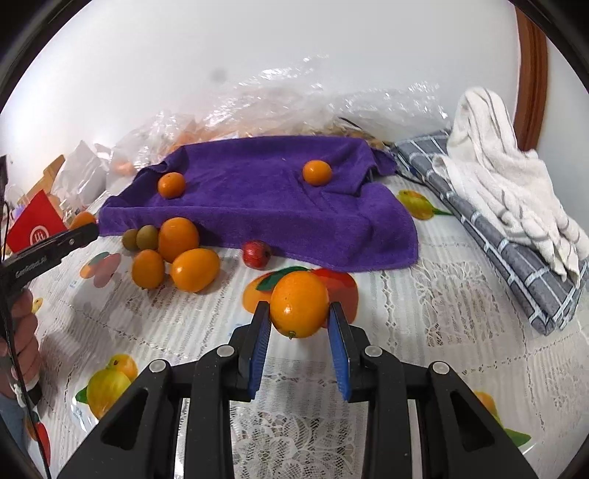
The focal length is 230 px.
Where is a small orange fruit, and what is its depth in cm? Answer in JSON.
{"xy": [299, 301], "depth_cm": 10.4}
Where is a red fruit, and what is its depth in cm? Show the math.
Pixel: (256, 251)
Opposite edges: (242, 254), (271, 254)
Size in pixels = 271 - 242 = 29 px
Real size ≈ 2.2 cm
Depth = focal length * real size / size in pixels = 230 * 2.2 / 29 = 17.4 cm
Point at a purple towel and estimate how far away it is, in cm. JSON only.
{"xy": [248, 190], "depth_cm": 26.4}
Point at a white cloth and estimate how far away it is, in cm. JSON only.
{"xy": [483, 162], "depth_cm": 18.0}
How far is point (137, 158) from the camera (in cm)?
35.7
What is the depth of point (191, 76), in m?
0.340
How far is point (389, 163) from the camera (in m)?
0.287
